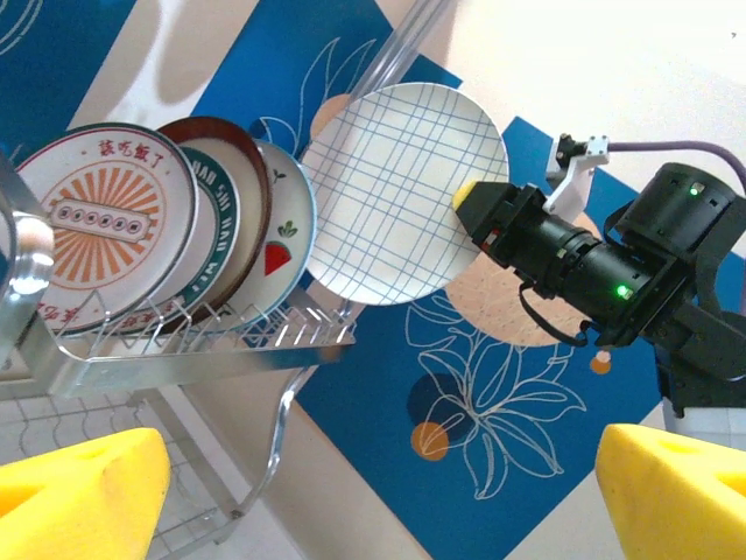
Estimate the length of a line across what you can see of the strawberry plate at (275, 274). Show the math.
Actual size ≈ 15.4 cm
Edge pixels: (264, 313), (291, 157)
Size in the image = √((291 − 264)² + (313 − 157)²) = 158 px
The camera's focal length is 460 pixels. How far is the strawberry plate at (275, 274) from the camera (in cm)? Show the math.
Depth = focal length × actual size ÷ size in the image = 460 × 15.4 ÷ 158 = 44.8 cm
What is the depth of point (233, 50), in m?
0.584
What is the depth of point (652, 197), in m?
0.330
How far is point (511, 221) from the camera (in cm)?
37.3
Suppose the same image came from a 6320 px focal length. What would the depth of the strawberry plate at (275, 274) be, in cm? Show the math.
Depth = focal length × actual size ÷ size in the image = 6320 × 15.4 ÷ 158 = 616.0 cm
